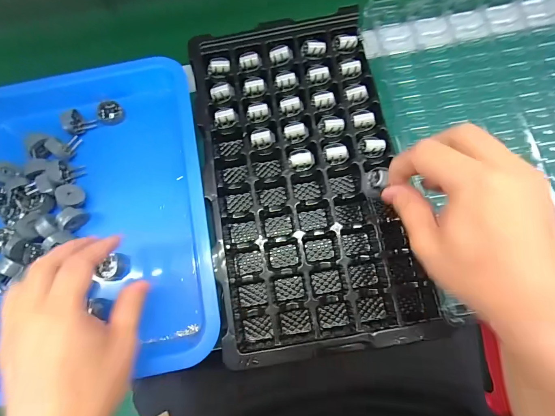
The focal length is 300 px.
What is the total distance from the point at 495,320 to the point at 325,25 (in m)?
0.329

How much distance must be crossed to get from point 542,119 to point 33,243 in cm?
55.8

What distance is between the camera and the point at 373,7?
1.195ft

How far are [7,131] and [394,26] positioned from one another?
0.490 metres

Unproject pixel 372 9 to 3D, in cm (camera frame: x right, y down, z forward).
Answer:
(11.4, -24.0, 36.2)

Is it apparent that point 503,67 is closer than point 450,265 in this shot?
No

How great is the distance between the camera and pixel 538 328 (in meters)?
0.170

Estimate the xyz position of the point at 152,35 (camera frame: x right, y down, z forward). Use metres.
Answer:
(-0.509, -0.704, 1.221)

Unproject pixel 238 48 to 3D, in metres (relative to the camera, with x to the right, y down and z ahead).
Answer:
(-0.045, -0.185, 0.348)

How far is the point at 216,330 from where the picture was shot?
275 mm

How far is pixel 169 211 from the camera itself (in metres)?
0.383

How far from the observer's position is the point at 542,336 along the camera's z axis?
171mm

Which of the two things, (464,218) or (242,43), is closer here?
(464,218)

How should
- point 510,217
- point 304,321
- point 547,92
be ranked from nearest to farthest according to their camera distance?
point 510,217
point 304,321
point 547,92

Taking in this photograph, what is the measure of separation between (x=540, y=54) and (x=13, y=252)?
617 mm

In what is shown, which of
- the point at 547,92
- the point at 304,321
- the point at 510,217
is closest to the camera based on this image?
the point at 510,217

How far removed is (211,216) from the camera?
303mm

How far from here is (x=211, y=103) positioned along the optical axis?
338mm

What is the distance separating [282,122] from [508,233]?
0.758 ft

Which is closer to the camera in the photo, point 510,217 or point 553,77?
point 510,217

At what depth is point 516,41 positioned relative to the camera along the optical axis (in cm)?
34.9

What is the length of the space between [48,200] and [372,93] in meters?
0.377

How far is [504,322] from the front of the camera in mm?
179
